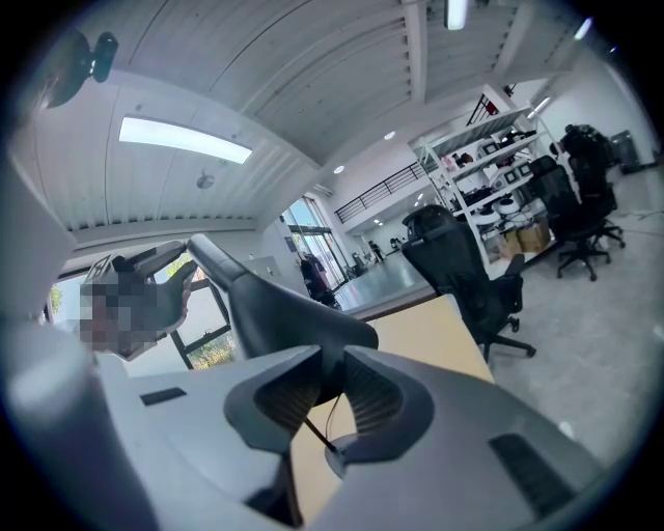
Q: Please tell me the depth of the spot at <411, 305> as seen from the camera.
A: I'd say 182.0 centimeters.
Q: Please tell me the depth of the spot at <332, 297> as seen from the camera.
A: I'd say 325.1 centimeters.
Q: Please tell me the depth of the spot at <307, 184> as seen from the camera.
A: I'd say 234.7 centimeters.
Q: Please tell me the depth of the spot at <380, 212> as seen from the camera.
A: I'd say 445.1 centimeters.
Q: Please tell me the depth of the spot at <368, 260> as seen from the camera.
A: I'd say 505.3 centimeters.
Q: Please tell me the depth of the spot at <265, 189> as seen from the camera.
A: I'd say 227.2 centimeters.
